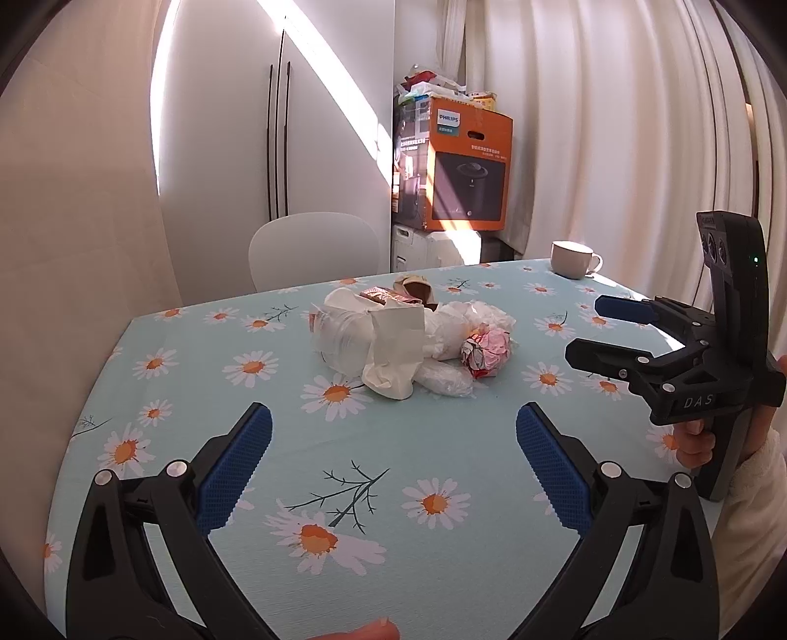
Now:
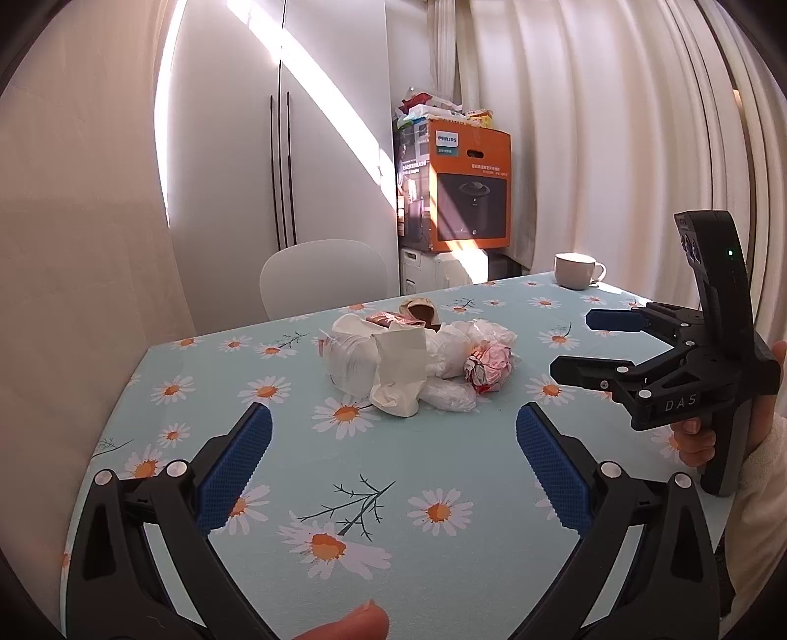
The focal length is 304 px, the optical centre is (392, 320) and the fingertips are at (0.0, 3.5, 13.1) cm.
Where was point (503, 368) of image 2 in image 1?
[502, 354]
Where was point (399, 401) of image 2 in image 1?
[393, 383]
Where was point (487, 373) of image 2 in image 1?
[486, 358]
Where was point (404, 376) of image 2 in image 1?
[400, 356]
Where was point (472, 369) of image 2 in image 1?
[470, 352]
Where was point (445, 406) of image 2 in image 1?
[441, 390]
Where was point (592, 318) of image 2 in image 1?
[601, 306]
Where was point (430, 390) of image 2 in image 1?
[425, 372]
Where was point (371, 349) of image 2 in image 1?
[366, 327]
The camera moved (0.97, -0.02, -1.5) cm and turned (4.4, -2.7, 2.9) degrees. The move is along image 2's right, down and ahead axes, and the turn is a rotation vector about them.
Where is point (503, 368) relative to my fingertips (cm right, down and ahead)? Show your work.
Same point in image 1: (502, 354)
Lens distortion: small
Corrected for the turn = (502, 354) rotated by (-4.4, 2.7, -2.9) degrees = (522, 373)
Disparity in x = 522 - 503 = 19 px
Pixels from centre = 522 - 392 = 130 px
Depth = (focal length * move right - pixels from centre * move ahead) / disparity = (304 * 0.97 - 130 * (-1.5)) / 19 = (294.88 - (-195)) / 19 = 489.88 / 19 = 25.8 cm
Right of the camera ≈ 10.0 cm
Down from the camera ≈ 4.3 cm
From the fingertips = (right, down, depth) - fingertips = (10.0, 4.3, 25.8) - (0.0, 3.5, 13.1) = (10.0, 0.8, 12.7) cm
Between the fingers? no
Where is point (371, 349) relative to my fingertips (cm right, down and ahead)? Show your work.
Same point in image 1: (366, 327)
Lens distortion: small
Corrected for the turn = (366, 327) rotated by (-4.4, 2.7, -2.9) degrees = (381, 351)
Disparity in x = 381 - 371 = 10 px
Pixels from centre = 381 - 392 = -11 px
Depth = (focal length * move right - pixels from centre * move ahead) / disparity = (304 * 0.97 - (-11) * (-1.5)) / 10 = (294.88 - 16.5) / 10 = 278.38 / 10 = 27.8 cm
Right of the camera = (x - centre x) * depth / focal length = (371 - 392) * 27.8 / 304 = -1.9 cm
Down from the camera = (y - centre y) * depth / focal length = (349 - 320) * 27.8 / 304 = 2.7 cm
From the fingertips = (right, down, depth) - fingertips = (-1.9, 2.7, 27.8) - (0.0, 3.5, 13.1) = (-1.9, -0.8, 14.7) cm
Between the fingers? no
